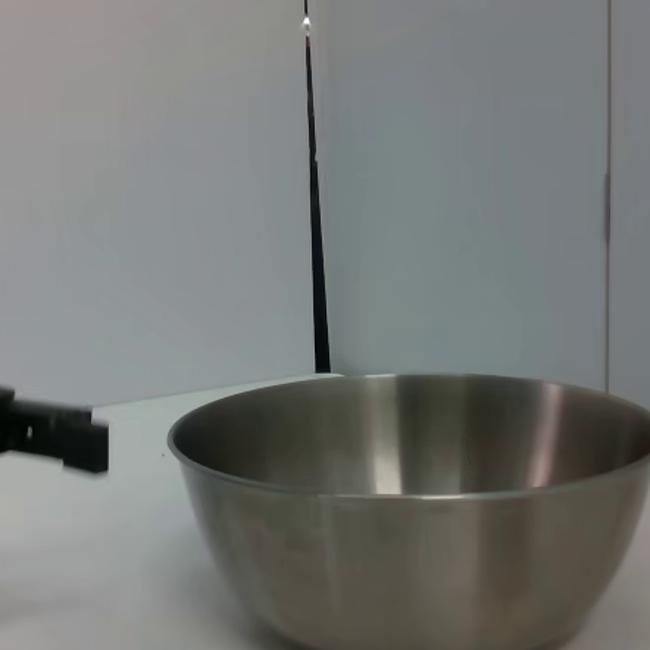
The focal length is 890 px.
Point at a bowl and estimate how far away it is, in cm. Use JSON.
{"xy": [418, 508], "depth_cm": 32.4}
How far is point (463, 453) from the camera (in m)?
0.49
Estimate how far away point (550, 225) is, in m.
0.71
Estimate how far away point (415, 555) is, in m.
0.33
